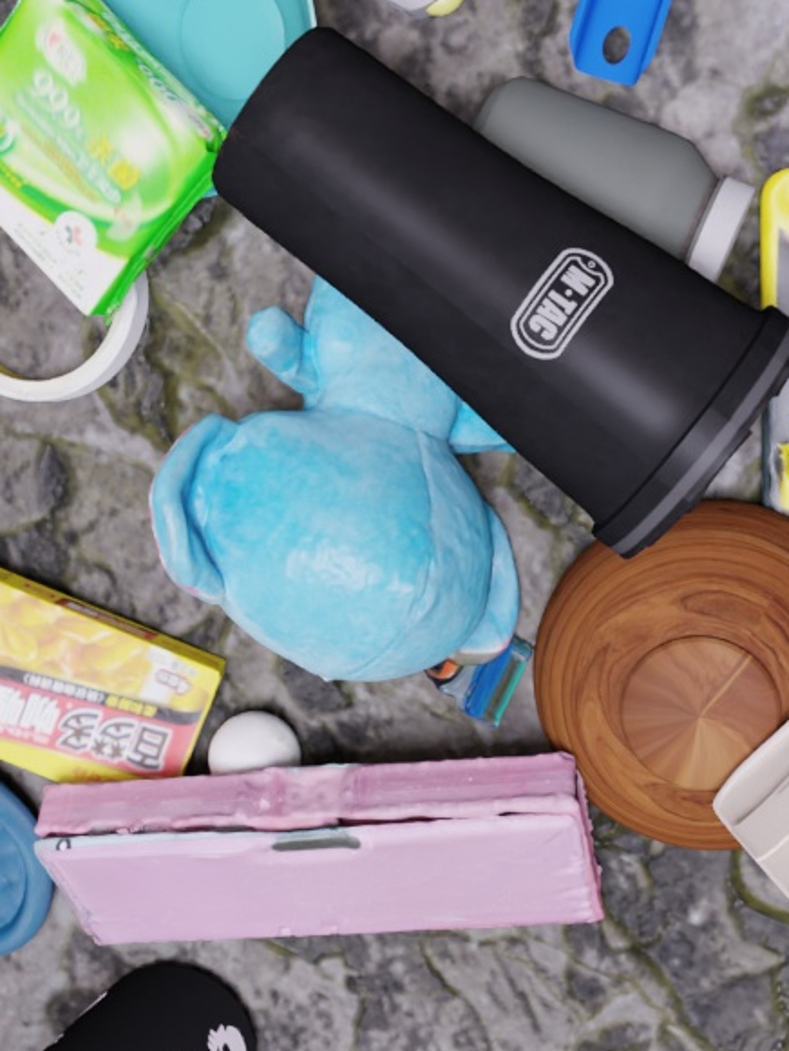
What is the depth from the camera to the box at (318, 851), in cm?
70.4
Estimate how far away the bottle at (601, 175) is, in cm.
65.5
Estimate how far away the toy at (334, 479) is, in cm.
66.8
